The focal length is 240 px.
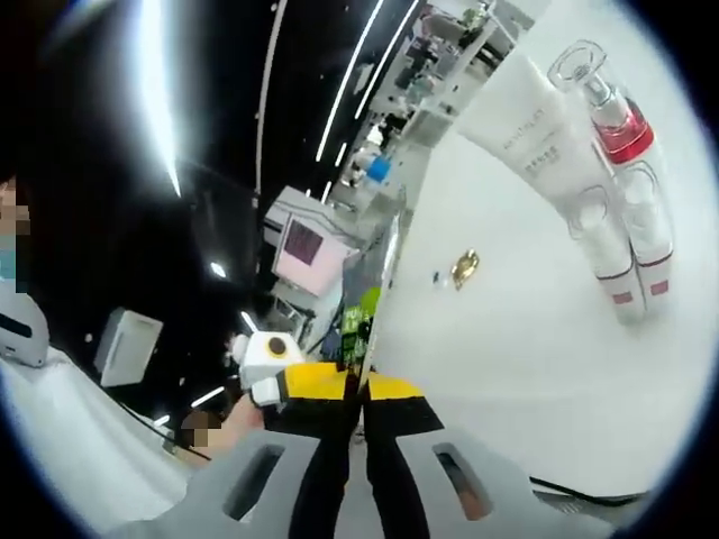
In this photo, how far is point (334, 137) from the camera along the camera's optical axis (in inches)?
171.17

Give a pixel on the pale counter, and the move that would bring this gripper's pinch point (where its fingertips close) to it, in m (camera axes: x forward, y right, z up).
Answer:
(528, 359), offset (0.050, 0.158, -0.032)

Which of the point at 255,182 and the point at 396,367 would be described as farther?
the point at 255,182

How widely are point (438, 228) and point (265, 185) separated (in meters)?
4.290

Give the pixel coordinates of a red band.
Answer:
(630,148)

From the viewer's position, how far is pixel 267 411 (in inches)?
8.36

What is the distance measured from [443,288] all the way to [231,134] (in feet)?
10.524

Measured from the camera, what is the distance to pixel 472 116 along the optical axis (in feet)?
0.297

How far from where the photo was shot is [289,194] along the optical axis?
169.27 inches

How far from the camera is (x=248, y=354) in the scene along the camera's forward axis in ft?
0.789

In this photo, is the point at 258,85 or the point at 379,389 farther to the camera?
the point at 258,85

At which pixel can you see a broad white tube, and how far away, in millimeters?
(526,126), 76 millimeters

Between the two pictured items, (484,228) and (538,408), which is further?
(484,228)

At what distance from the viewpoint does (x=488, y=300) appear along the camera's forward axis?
11.20 inches

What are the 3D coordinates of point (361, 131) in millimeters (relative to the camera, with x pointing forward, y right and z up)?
(4309, 100, 2861)

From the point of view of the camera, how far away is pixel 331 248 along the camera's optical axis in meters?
0.750

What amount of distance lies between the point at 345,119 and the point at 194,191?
14.751ft

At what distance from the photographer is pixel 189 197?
23.80 inches

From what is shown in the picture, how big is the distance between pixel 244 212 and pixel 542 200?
0.671 m

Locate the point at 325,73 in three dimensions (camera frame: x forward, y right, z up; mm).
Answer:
(3041, -536, 3411)
